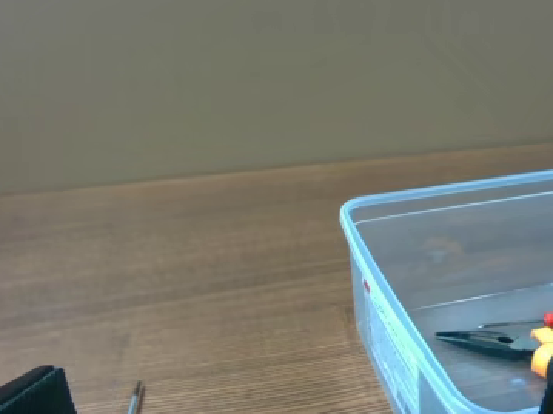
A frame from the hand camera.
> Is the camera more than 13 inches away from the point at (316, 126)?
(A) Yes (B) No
A
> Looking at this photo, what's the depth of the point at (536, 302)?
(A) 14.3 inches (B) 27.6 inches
A
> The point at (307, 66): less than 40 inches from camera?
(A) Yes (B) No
A
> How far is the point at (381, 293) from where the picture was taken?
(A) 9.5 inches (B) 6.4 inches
A
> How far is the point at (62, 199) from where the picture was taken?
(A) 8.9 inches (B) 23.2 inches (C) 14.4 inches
B
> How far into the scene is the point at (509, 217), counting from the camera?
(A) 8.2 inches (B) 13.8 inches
B
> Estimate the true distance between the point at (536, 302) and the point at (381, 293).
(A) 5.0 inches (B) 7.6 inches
B
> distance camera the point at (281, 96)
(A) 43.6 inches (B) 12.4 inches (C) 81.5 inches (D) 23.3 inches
D
